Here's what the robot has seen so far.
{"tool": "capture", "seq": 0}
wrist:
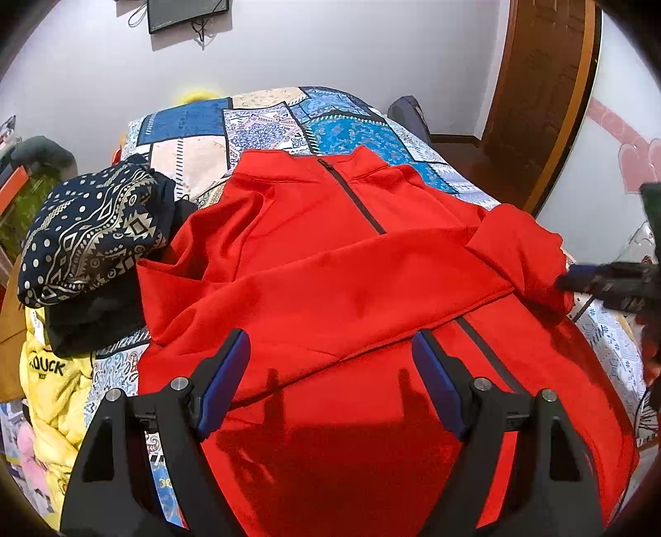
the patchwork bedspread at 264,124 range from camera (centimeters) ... 51.5
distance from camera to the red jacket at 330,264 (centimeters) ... 22.3
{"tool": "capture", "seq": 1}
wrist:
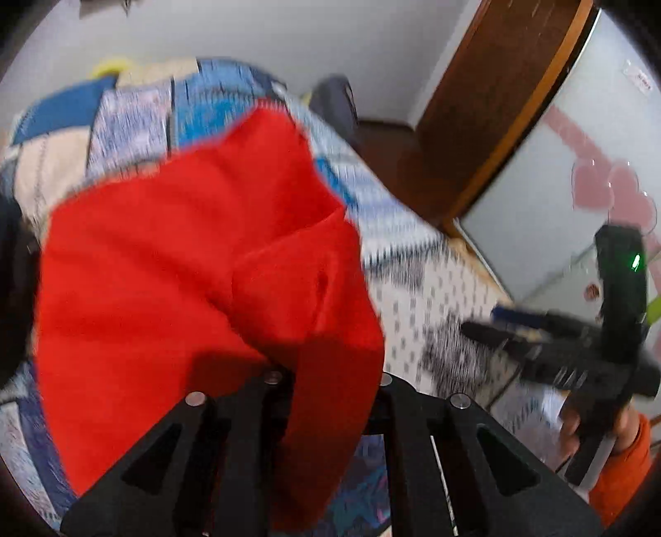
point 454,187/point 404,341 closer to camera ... point 404,341
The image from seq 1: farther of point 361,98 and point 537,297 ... point 361,98
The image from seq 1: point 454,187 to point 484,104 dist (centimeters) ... 67.1
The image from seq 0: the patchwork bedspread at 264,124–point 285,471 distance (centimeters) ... 62.4
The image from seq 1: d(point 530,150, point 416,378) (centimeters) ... 99.6
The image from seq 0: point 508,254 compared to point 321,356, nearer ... point 321,356
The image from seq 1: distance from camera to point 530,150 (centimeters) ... 67.1
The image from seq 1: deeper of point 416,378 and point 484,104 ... point 484,104
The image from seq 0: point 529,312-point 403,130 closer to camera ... point 529,312
